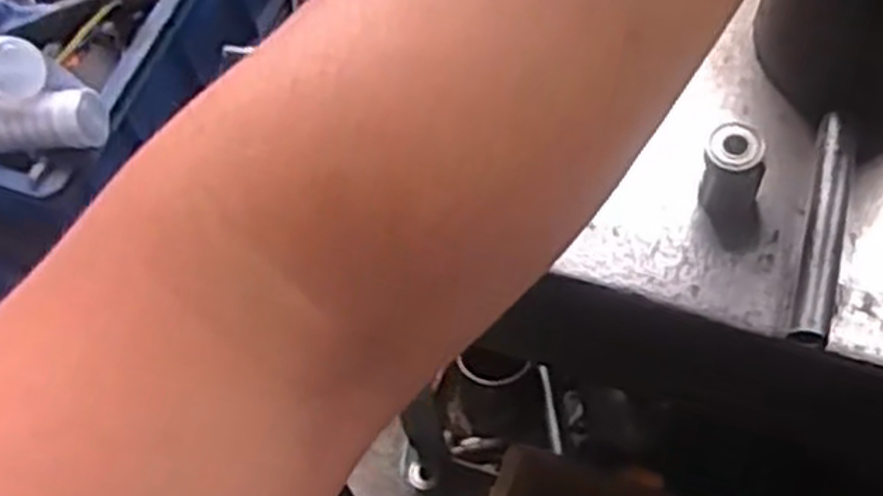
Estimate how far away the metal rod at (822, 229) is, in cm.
51.6
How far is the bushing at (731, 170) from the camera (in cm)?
52.0
